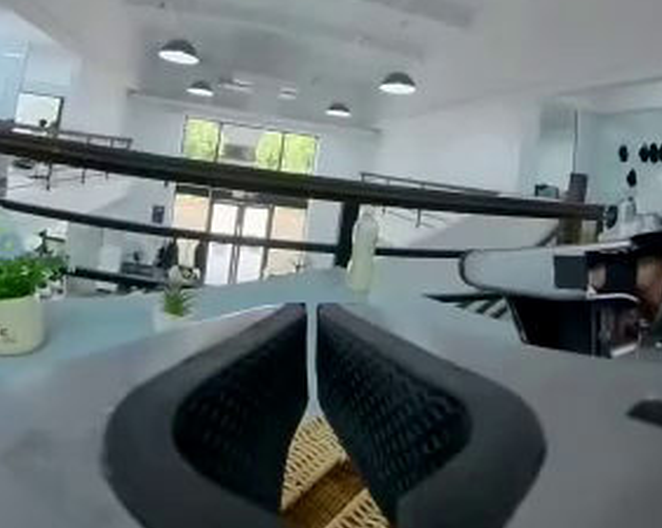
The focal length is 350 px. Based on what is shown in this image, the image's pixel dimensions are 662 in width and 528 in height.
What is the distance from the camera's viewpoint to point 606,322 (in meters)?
0.21

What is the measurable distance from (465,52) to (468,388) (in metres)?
6.07

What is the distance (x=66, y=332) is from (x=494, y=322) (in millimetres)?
847

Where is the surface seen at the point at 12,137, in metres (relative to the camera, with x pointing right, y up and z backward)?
(-0.996, 0.313, -0.821)

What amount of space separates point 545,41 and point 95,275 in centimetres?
487.3

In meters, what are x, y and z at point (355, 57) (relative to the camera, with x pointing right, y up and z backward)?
(0.508, 3.656, -5.639)

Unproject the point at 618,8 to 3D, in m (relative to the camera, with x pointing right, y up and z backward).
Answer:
(3.028, 2.246, -2.422)

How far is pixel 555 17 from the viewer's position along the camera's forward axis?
316.0 cm

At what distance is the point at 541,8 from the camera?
3303mm

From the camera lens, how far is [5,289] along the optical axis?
36.7 centimetres

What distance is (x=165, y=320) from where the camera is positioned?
1.764 feet

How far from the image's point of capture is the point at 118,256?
274.98 inches

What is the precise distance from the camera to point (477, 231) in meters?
3.01

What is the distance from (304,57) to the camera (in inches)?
218.92

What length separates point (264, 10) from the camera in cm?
450.5

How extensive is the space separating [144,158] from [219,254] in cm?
689.2

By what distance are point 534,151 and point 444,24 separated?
2.30m
